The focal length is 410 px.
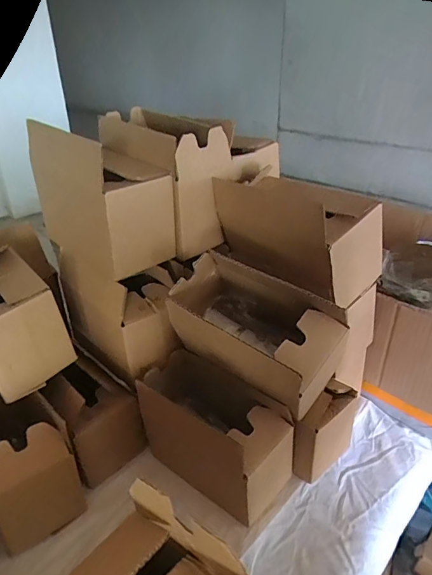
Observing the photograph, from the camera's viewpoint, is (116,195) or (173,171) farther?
(173,171)

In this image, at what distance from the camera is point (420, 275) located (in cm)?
87.0

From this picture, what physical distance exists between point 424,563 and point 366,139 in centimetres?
100.4

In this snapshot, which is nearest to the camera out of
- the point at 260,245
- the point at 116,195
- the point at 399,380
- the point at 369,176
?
the point at 116,195

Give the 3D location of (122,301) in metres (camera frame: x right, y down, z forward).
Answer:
(-0.113, 0.017, 0.492)

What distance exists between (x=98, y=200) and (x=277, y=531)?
45.5 cm

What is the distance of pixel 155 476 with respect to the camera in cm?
57.3

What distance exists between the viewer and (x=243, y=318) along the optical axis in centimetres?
53.3

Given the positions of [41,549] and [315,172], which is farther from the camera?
[315,172]

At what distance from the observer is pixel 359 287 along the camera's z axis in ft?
1.686

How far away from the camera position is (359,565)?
1.603 ft

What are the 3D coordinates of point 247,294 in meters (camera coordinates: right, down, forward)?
(0.040, 0.009, 0.511)

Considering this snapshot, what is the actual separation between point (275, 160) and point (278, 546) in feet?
1.641

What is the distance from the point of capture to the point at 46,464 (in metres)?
0.462

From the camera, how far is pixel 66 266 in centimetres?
59.9

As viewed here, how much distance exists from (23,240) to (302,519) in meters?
0.564

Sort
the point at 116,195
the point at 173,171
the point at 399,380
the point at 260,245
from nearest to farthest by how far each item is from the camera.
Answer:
the point at 116,195 < the point at 173,171 < the point at 260,245 < the point at 399,380

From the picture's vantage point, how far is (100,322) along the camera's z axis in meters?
0.551

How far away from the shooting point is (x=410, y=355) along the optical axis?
1.851ft

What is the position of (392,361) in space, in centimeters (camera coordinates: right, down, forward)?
(25.5, 10.7, 58.4)

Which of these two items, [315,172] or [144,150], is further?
[315,172]

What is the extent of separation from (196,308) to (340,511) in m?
0.330

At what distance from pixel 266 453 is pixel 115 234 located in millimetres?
307
